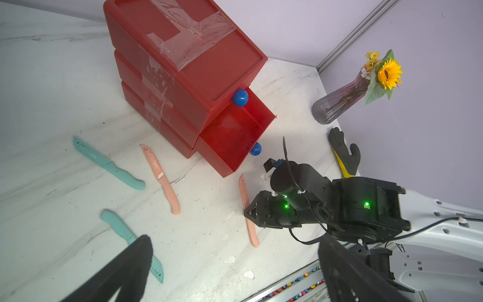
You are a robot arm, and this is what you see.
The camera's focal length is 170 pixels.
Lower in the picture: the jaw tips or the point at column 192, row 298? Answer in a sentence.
The point at column 192, row 298 is lower in the picture.
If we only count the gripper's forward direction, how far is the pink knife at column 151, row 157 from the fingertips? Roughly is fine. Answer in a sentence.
The approach-axis offset between the TCP and the pink knife at column 151, row 157 is 28 cm.
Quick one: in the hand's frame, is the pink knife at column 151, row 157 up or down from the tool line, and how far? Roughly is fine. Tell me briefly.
Move 11 cm down.
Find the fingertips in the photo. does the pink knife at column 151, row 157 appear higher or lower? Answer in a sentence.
The pink knife at column 151, row 157 is higher in the photo.
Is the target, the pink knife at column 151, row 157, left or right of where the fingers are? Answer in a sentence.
To line up with the pink knife at column 151, row 157, the gripper must shift left.
